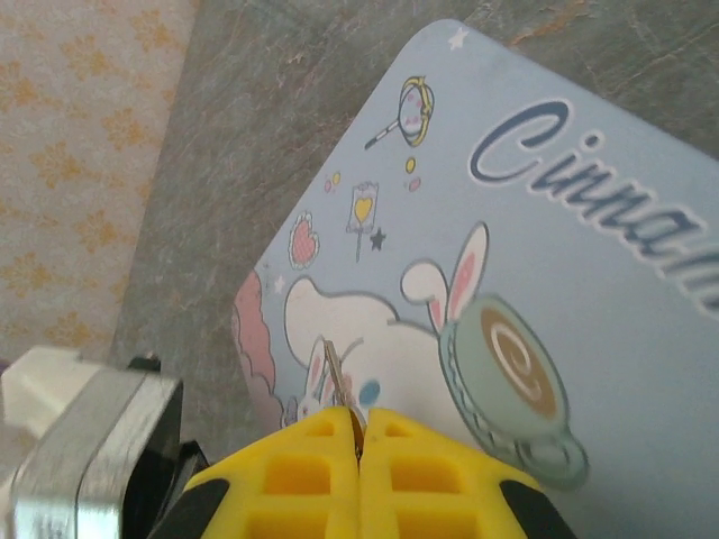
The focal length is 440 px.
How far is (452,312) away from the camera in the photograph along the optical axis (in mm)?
122

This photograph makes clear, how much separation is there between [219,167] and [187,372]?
18.4 centimetres

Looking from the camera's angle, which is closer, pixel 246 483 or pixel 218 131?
pixel 246 483

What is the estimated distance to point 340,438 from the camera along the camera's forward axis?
7.7 cm

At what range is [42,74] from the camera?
526 millimetres

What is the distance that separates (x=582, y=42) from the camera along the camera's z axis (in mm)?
170

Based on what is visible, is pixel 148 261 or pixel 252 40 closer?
pixel 252 40

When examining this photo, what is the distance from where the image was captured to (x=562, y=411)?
95 millimetres

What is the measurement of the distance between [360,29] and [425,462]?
0.282m

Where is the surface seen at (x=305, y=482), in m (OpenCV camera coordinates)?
(-0.010, 0.037, 0.074)

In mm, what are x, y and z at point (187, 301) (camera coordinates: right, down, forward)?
(-161, 32, 398)

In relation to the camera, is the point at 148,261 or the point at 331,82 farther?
the point at 148,261

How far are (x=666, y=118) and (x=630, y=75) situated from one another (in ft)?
0.074

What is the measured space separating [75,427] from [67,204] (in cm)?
56.7

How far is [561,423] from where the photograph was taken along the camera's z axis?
9.5cm

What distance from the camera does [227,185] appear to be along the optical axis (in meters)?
0.384

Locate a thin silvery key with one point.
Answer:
(335,371)

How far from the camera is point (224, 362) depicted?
1.073ft
